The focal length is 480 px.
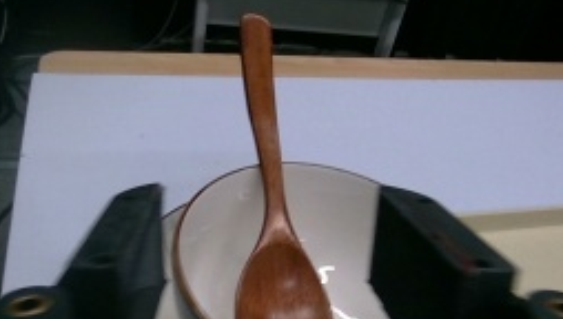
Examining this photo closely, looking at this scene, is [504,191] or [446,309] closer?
[446,309]

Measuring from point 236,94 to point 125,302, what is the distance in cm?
33.3

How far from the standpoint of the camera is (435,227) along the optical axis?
0.087 m

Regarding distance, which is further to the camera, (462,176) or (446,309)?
(462,176)

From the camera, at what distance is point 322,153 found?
344 millimetres

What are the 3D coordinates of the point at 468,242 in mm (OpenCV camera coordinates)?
(30, 14, 82)

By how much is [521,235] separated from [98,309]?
0.293 metres

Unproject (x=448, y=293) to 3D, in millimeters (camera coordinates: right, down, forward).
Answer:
(26, 21, 76)

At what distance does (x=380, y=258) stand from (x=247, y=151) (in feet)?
0.793

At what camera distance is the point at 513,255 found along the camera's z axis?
288 millimetres

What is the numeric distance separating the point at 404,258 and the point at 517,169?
30.5 cm

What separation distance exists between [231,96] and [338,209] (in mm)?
221

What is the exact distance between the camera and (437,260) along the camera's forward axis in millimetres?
80

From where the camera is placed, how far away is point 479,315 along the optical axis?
0.075m

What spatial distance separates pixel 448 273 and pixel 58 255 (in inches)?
8.53

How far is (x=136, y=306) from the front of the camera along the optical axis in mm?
75

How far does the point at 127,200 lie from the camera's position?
9.7 centimetres

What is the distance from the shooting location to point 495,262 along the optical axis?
76 mm

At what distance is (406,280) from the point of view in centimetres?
8.9

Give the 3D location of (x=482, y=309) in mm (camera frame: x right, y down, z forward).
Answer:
(30, 23, 75)
